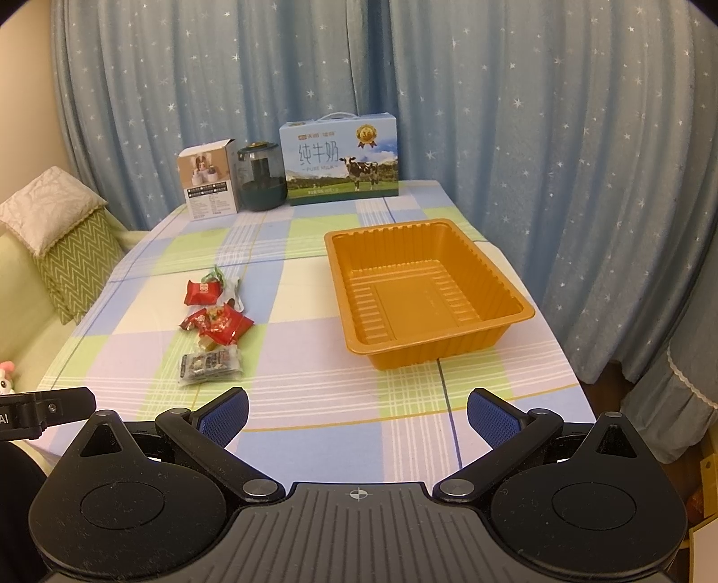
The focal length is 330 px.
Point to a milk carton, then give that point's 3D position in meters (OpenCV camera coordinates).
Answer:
[341,159], at (-0.038, -0.360, 0.747)

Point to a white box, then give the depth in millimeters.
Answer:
[211,186], 754 millimeters

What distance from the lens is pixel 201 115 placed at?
970 millimetres

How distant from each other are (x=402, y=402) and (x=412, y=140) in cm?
80.1

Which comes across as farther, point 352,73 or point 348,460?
point 352,73

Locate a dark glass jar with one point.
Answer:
(263, 177)

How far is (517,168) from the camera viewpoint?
0.85 metres

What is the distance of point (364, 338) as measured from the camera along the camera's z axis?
0.42 m

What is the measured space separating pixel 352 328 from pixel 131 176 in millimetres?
1448

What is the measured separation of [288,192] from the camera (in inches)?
30.95

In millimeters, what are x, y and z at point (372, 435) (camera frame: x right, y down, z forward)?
(15, 125, 321)

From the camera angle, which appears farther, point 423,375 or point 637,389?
point 637,389

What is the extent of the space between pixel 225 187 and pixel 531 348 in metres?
0.76

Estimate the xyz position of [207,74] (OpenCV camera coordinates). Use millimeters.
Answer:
(-518, -815, 859)

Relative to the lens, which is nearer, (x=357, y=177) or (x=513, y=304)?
(x=513, y=304)

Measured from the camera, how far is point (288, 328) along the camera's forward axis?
0.46m

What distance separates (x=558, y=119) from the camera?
0.74 metres

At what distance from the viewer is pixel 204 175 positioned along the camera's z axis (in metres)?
0.73

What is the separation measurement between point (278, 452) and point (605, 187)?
3.779 ft

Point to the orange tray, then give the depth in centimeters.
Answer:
(516,310), 36.5 centimeters

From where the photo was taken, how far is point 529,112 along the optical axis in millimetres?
731
